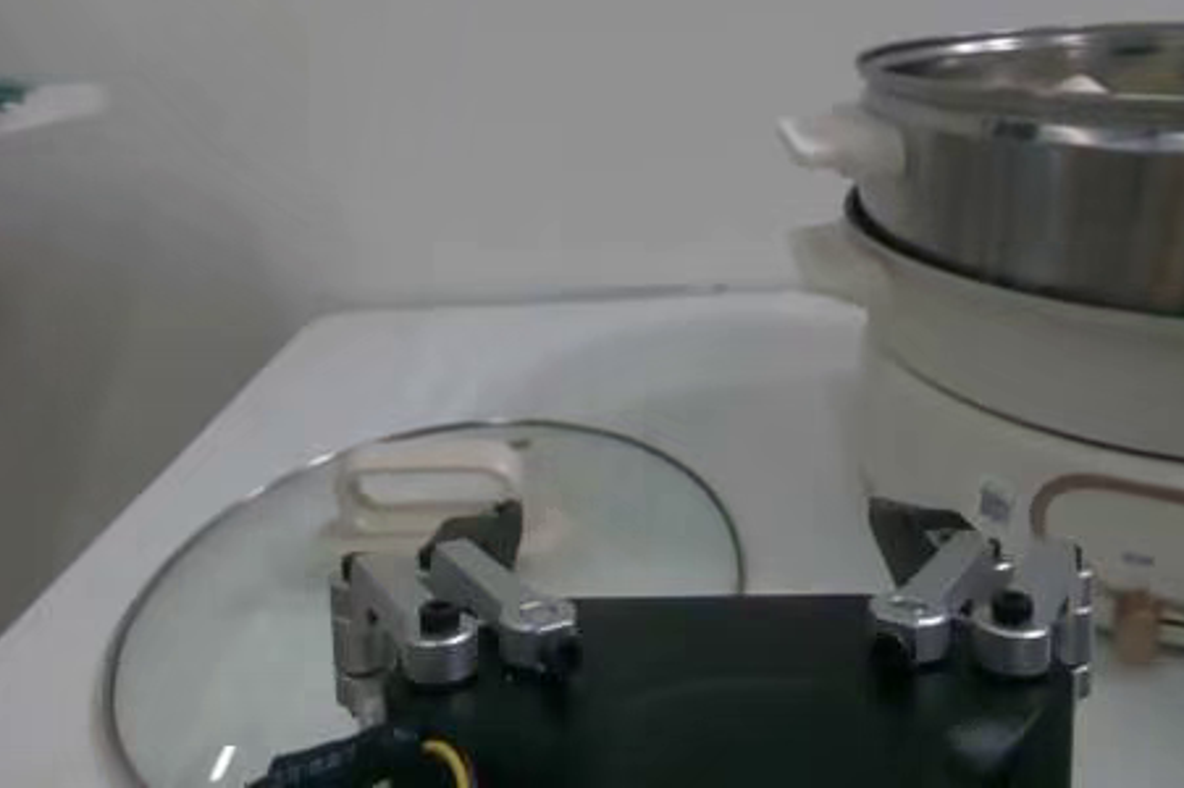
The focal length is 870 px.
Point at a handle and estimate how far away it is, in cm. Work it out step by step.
Position in the image: (841, 143)
Edges: (788, 150), (902, 135)
Size in pixels = √((902 − 788)² + (150 − 135)²) = 115 px
Actual size ≈ 4.7 cm
Distance from the camera = focal length × actual size / size in pixels = 870 × 4.7 / 115 = 35.6 cm
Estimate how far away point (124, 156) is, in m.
0.700
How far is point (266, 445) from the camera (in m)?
0.537
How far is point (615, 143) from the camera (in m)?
0.696
